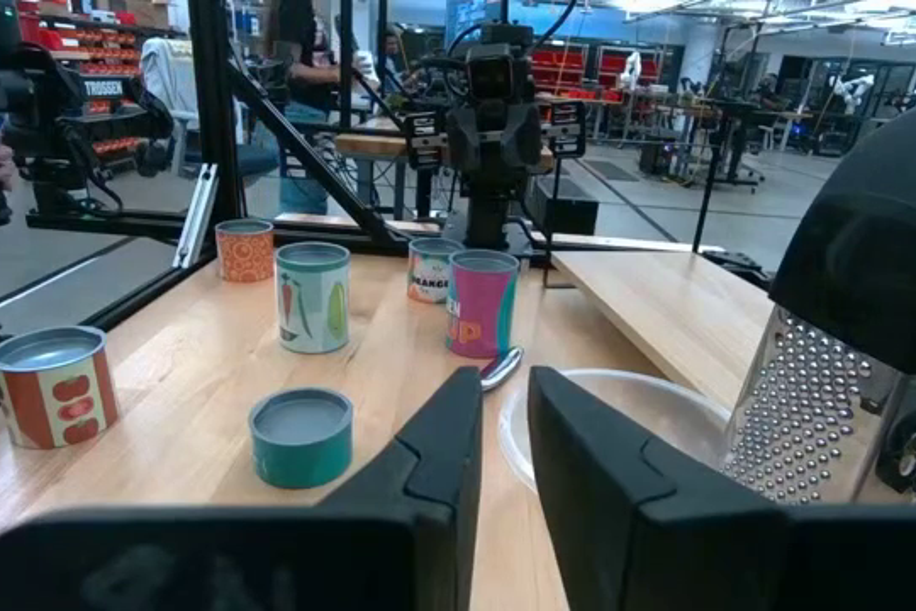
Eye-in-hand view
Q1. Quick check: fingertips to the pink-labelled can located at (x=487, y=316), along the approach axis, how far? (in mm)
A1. The pink-labelled can located at (x=487, y=316): 356 mm.

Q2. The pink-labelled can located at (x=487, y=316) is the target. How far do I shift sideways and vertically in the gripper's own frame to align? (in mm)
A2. Shift 16 mm to the right and 125 mm down.

